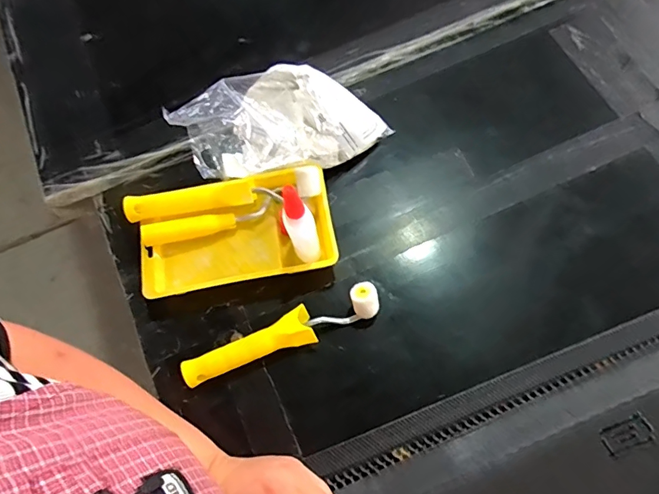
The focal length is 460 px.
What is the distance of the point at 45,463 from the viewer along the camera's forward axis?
218 millimetres

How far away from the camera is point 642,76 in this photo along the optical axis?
555 mm

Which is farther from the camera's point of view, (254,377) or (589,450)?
(254,377)

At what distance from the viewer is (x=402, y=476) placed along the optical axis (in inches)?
15.64

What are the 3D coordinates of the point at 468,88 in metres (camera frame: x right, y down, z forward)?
(0.168, -0.191, 0.561)

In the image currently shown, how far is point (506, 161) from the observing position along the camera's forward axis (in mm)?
524

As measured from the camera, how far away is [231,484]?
0.36 m

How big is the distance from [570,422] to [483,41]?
1.491ft

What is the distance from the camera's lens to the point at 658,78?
55.5cm

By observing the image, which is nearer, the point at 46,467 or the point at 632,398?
the point at 46,467

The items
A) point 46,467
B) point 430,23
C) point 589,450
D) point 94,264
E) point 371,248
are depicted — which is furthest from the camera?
point 94,264

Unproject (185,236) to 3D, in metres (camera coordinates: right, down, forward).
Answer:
(-0.151, -0.010, 0.487)

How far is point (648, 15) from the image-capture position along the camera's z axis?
1.941 feet

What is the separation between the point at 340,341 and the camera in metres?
0.46

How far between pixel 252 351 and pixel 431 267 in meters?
0.20

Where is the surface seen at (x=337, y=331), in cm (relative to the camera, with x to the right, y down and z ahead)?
(0.8, 8.6, 46.4)

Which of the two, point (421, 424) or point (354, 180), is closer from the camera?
point (421, 424)

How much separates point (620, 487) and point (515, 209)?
0.28 metres

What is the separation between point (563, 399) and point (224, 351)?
0.32 meters

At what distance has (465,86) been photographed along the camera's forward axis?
1.845ft

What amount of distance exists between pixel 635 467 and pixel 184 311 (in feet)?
1.46

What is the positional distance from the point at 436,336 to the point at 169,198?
31.0cm

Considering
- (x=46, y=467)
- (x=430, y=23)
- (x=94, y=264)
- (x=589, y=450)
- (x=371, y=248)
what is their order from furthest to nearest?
1. (x=94, y=264)
2. (x=430, y=23)
3. (x=371, y=248)
4. (x=589, y=450)
5. (x=46, y=467)
